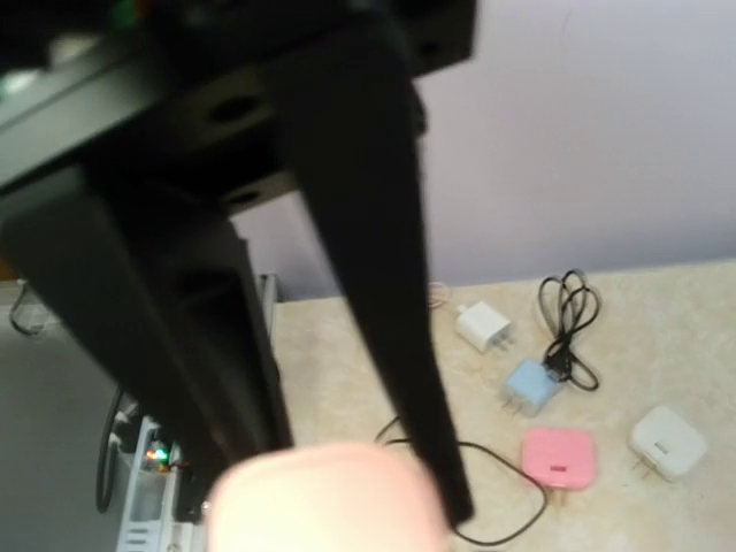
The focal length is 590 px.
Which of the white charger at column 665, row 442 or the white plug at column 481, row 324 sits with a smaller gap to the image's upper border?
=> the white plug
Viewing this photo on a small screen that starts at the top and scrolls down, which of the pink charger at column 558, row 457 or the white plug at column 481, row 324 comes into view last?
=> the pink charger
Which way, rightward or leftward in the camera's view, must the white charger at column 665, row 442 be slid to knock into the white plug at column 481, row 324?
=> leftward
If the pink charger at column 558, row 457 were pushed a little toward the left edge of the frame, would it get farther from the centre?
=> no
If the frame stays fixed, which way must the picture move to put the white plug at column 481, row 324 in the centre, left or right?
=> left
